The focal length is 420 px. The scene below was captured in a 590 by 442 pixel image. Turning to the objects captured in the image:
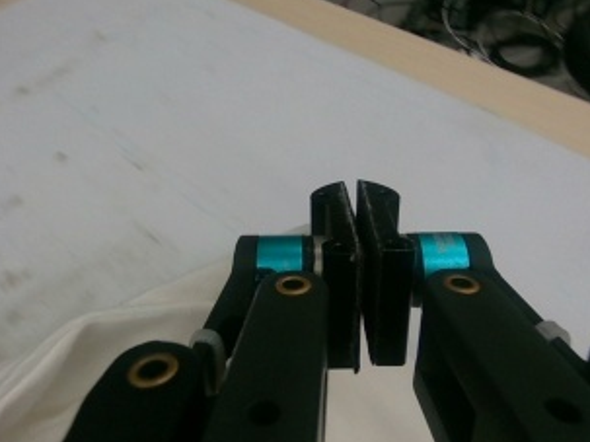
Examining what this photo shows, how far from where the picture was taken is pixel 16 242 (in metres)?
0.319

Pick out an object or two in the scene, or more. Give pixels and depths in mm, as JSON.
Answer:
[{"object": "cloth", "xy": [43, 398], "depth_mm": 242}]

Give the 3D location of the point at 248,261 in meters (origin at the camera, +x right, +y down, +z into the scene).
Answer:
(-0.010, 0.009, 0.089)

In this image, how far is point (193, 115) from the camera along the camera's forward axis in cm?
37.5

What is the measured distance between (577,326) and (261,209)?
0.678ft

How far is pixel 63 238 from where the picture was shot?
315mm

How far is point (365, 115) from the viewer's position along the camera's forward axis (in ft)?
1.124

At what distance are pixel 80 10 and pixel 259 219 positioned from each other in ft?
1.321

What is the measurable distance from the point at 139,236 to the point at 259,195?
0.297 ft

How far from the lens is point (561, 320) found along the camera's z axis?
9.10 inches

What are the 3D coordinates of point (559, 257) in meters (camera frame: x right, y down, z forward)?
(0.161, 0.023, 0.251)

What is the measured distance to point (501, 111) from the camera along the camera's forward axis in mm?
324

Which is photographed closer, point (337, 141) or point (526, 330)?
point (526, 330)

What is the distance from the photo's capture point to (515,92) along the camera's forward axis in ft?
1.098

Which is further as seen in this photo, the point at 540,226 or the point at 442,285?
the point at 540,226

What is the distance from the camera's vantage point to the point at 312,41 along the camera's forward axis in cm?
41.0

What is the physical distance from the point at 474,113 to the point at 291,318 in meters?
0.313

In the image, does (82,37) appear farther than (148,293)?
Yes
